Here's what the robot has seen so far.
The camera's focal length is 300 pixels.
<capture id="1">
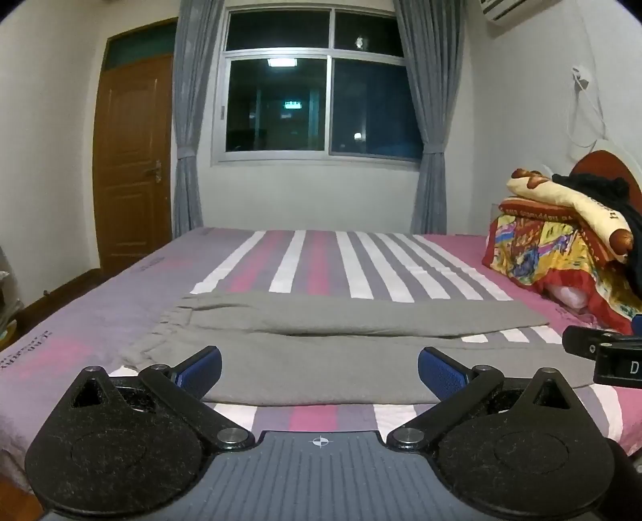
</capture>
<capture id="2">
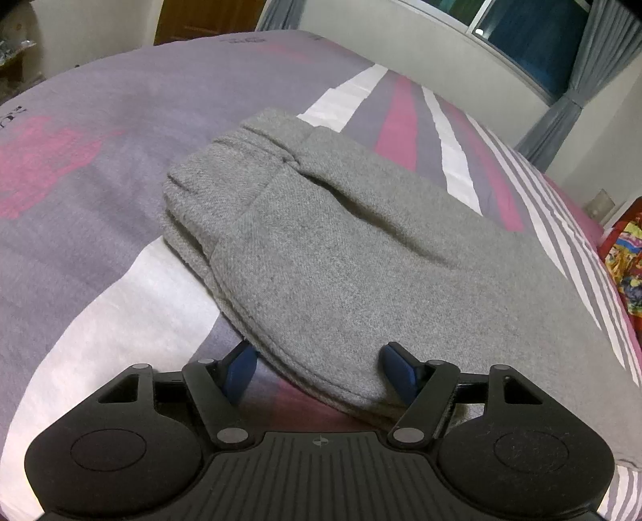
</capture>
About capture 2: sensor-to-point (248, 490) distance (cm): 4
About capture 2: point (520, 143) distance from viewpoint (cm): 147
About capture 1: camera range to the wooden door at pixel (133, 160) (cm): 179
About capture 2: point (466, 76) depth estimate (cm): 129
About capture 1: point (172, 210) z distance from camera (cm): 191
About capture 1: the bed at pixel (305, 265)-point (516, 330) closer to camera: point (516, 330)
